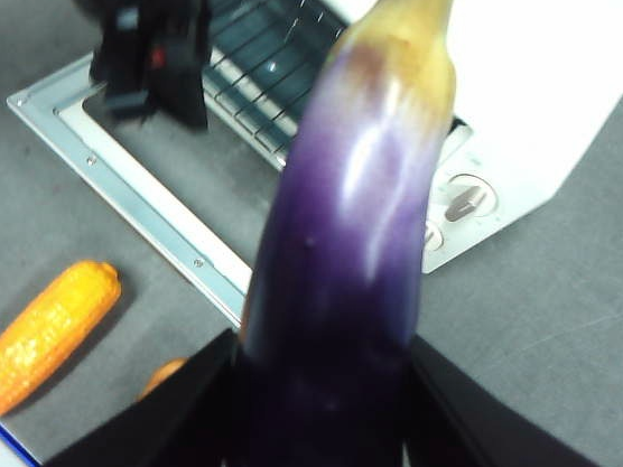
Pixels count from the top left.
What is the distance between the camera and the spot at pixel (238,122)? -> Roughly 0.497 meters.
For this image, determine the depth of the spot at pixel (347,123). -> Around 0.090 meters.
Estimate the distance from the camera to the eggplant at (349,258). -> The eggplant at (349,258) sits about 0.087 meters away.
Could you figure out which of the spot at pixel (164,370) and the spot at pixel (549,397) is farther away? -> I think the spot at pixel (549,397).
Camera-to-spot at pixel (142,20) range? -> 0.255 meters from the camera.
